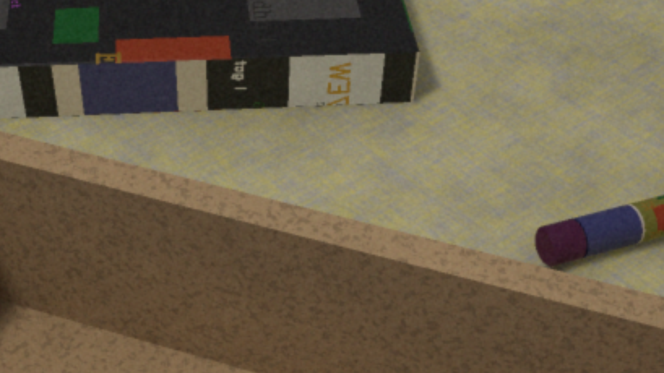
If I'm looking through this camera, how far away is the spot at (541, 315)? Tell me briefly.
32.9 centimetres from the camera.

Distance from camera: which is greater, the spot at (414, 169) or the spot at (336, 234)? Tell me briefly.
The spot at (414, 169), by depth.

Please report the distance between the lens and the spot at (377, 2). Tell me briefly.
51.5 centimetres from the camera.

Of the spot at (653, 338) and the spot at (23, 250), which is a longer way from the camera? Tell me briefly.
The spot at (23, 250) is more distant.

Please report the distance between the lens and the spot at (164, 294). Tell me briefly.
I'd say 37.5 centimetres.

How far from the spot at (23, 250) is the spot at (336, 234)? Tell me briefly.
They're about 11.6 centimetres apart.

